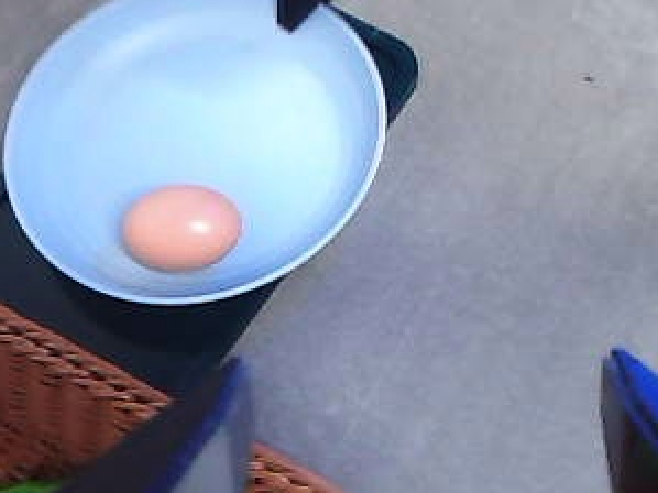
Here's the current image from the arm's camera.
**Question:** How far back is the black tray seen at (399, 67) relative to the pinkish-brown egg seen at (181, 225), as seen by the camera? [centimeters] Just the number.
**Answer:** 8.0

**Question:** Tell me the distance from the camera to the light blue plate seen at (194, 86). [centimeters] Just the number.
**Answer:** 59.8

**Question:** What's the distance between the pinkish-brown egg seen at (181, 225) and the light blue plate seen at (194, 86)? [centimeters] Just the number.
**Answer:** 11.7

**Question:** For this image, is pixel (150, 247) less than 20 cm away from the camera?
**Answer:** No

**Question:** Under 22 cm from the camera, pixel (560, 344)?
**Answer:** No

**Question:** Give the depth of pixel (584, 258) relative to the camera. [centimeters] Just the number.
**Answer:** 54.0

